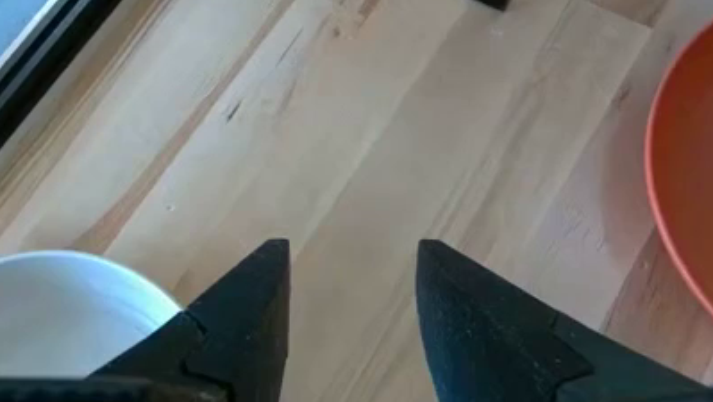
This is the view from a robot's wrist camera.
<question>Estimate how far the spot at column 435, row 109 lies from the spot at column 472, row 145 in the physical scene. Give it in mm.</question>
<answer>About 28 mm.</answer>
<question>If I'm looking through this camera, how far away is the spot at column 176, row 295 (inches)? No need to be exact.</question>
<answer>It's 12 in away.</answer>
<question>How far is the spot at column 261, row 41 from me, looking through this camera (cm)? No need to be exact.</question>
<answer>Around 33 cm.</answer>
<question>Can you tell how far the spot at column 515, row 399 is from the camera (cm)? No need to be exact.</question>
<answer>7 cm.</answer>
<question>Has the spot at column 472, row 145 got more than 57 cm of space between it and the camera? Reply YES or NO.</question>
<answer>NO</answer>
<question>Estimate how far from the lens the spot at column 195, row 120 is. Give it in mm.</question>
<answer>Estimated at 318 mm.</answer>
